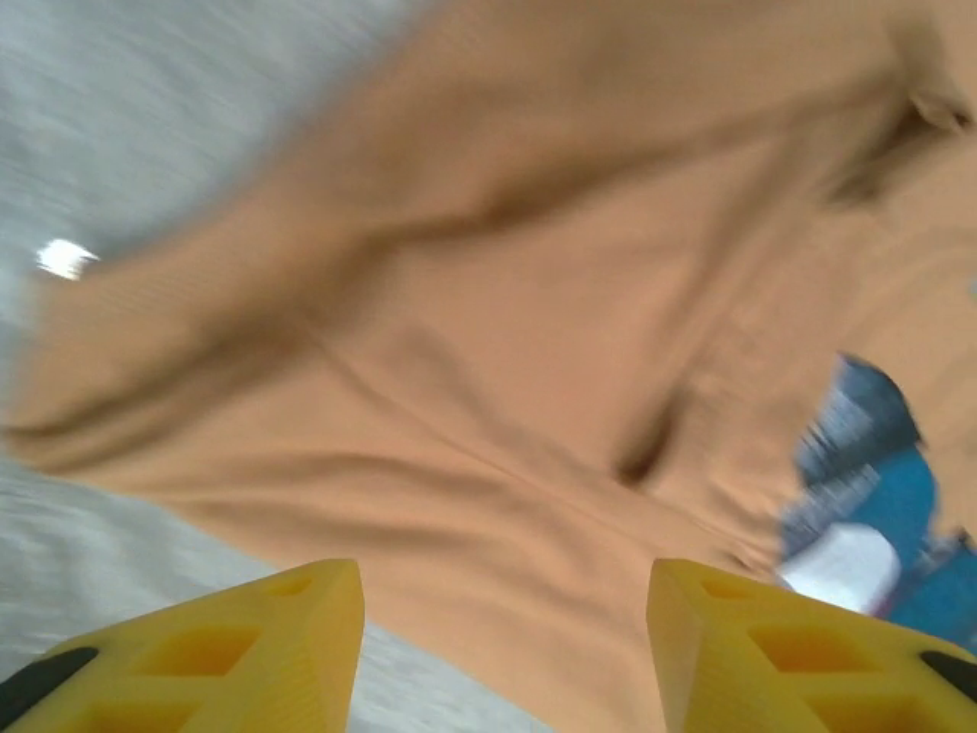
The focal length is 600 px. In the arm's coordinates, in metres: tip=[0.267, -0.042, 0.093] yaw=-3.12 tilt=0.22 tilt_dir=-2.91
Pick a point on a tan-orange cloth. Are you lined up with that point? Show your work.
Tan-orange cloth: pixel (499, 347)
Going straight down, the gripper lands at: (442, 381)
Offset right in the picture ≈ 0.016 m
Offset up in the picture ≈ 0.009 m
Picture right, in the arm's axes = (cos(yaw), sin(yaw)) = (cos(-3.12), sin(-3.12)) = (-1.000, -0.022)
Picture up, in the arm's axes = (-sin(yaw), cos(yaw)) = (0.022, -1.000)
Move = offset right × picture right + offset up × picture up = 0.016 × (-1.000, -0.022) + 0.009 × (0.022, -1.000) = (-0.016, -0.009) m
New position = tip + move = (0.267, -0.042) + (-0.016, -0.009) = (0.251, -0.051) m
Distance to move = √((-0.016)² + (-0.009)²) = 0.018 m
Lined up (within 0.02 m)? 0.018 < 0.02, so yes
